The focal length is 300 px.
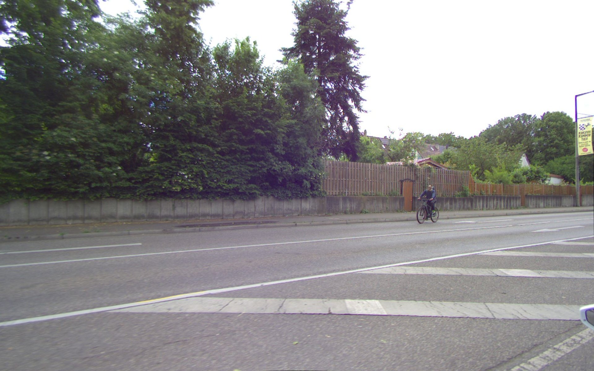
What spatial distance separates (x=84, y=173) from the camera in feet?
34.3

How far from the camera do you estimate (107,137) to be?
34.5ft

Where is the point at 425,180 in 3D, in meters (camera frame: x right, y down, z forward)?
(8.47, -0.48, 20.39)

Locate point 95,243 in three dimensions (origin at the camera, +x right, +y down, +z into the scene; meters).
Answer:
(-4.84, 1.27, 7.22)

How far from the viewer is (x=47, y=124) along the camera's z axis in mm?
10053

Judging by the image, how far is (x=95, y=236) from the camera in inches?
318

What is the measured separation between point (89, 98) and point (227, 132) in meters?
5.62

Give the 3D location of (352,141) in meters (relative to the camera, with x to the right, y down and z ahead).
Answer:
(3.08, -2.57, 17.51)

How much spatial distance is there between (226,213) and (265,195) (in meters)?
2.00

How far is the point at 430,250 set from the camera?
7.32 meters

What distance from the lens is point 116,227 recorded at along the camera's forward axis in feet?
29.8

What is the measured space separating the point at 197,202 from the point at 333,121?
8.53 metres

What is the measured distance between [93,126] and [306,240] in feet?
26.4

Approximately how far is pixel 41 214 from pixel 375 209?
15.1 m

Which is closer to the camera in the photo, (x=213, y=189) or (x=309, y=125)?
(x=213, y=189)

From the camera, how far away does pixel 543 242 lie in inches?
337

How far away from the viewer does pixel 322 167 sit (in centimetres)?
1599

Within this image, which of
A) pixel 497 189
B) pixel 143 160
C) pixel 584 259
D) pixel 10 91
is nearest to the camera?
pixel 584 259

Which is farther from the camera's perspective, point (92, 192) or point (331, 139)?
point (331, 139)

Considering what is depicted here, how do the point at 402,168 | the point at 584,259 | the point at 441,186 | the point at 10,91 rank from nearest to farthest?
1. the point at 584,259
2. the point at 10,91
3. the point at 402,168
4. the point at 441,186

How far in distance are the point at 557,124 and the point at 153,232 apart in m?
95.4

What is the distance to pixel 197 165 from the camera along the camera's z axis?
12.1 meters

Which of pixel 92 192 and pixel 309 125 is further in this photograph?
pixel 309 125
